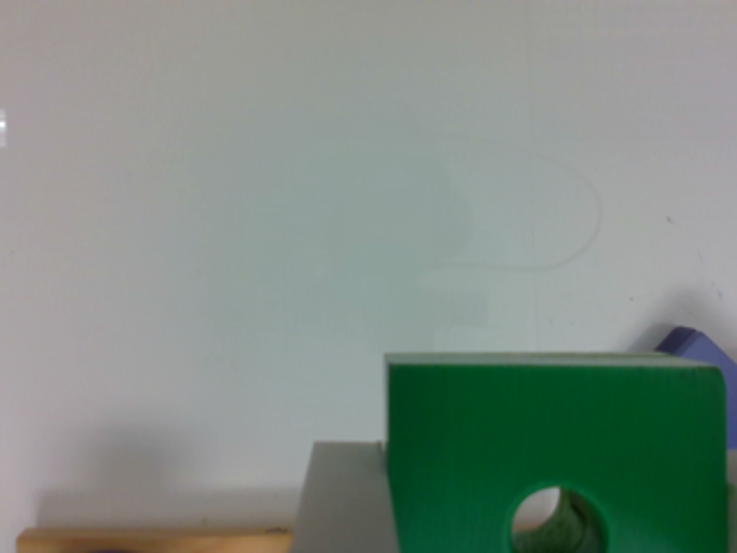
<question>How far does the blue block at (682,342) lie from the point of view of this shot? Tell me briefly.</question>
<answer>Measured from the camera, the blue block at (682,342) is 362 millimeters away.</answer>
